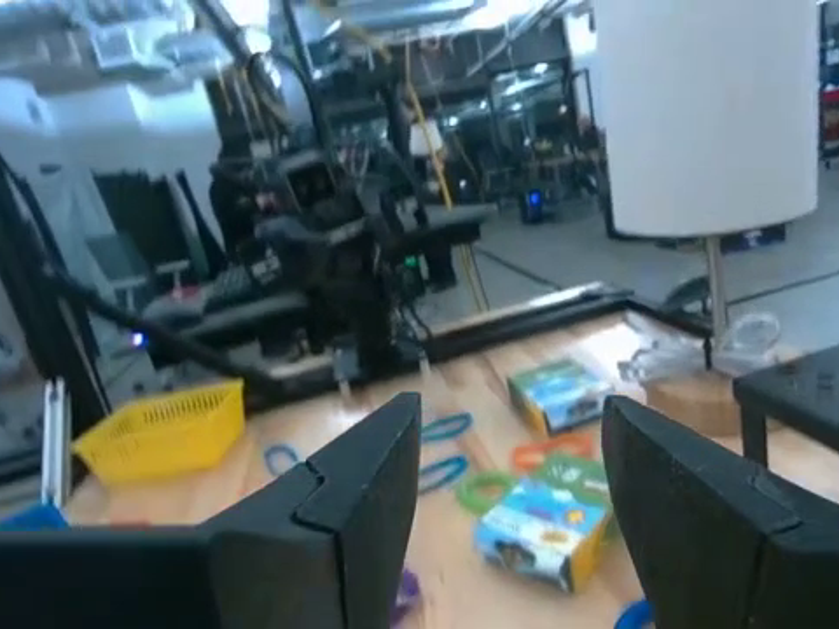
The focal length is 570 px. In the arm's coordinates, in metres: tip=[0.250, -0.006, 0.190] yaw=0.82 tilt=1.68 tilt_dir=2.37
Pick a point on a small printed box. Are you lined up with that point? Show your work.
Small printed box: pixel (537, 535)
Spot straight below the gripper: below the image
Gap right in the image ~ -0.006 m
Gap up in the image ~ 0.208 m
Image right, in the arm's axes = (cos(yaw), sin(yaw)) = (cos(0.82), sin(0.82)) = (0.682, 0.731)
Image up, in the arm's axes = (-sin(yaw), cos(yaw)) = (-0.731, 0.682)
Move = gap right * image right + gap up * image up = -0.006 * (0.682, 0.731) + 0.208 * (-0.731, 0.682) = (-0.156, 0.137) m
New position = tip + move = (0.250, -0.006) + (-0.156, 0.137) = (0.094, 0.131) m
Distance to move = sqrt((-0.156)**2 + 0.137**2) = 0.208 m
Lined up (within 0.02 m)? 0.208 >= 0.02, so no
